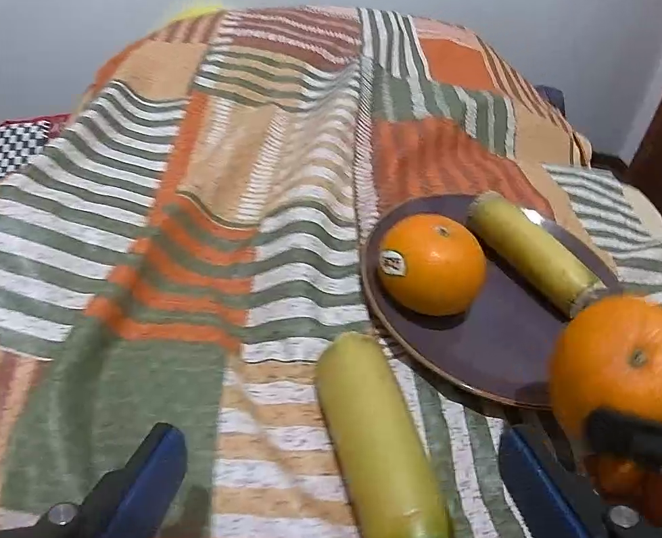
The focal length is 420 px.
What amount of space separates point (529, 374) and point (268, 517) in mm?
161

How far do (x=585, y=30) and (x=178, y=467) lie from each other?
1.963m

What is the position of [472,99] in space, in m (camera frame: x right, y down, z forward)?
(0.174, -0.218, 0.472)

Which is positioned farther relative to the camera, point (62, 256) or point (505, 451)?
point (62, 256)

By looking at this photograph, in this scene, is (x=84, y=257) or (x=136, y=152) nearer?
(x=84, y=257)

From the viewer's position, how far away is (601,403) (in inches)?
4.72

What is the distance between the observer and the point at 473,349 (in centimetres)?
22.4

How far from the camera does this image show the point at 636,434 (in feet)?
0.334

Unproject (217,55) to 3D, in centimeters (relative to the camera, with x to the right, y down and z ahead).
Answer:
(-13.2, -25.1, 42.8)

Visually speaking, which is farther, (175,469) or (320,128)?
(320,128)

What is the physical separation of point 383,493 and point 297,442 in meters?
0.052

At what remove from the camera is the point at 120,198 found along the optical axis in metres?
0.282

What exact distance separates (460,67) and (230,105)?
36.0 centimetres

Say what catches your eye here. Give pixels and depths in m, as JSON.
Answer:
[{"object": "striped blanket", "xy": [124, 256], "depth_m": 0.218}]

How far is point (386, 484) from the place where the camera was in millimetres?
141

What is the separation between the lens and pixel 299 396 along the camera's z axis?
0.193 m

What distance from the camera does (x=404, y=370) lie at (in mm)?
207

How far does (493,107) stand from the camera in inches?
18.62
